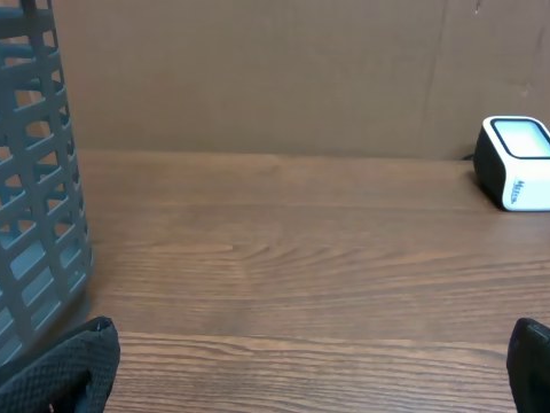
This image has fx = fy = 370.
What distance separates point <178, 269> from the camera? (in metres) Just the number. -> 0.377
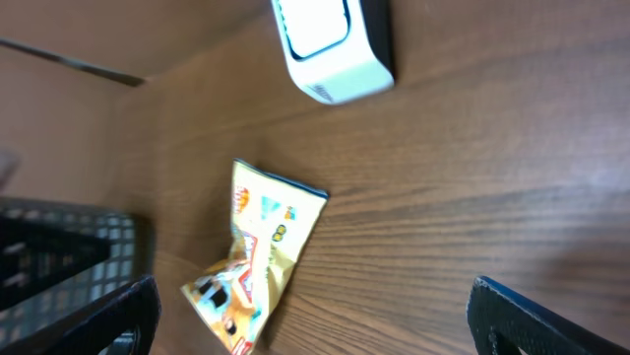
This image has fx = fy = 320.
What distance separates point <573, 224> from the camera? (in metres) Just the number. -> 0.203
